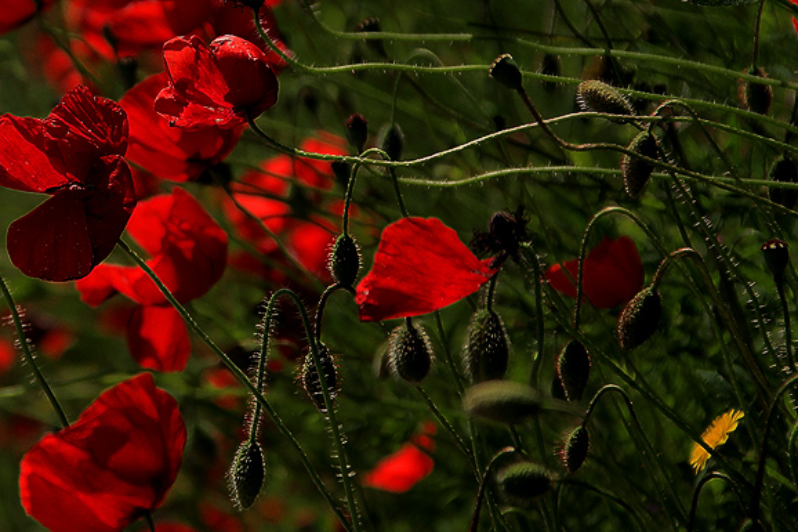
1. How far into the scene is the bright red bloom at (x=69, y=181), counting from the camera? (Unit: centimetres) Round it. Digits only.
48
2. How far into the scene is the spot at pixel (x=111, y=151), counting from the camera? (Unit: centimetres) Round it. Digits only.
48
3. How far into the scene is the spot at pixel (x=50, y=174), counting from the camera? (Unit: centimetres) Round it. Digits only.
48
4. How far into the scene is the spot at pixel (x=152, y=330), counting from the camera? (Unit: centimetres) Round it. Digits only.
56
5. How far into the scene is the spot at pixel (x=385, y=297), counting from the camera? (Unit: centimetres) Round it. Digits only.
47
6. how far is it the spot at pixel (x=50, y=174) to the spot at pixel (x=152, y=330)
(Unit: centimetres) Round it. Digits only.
10
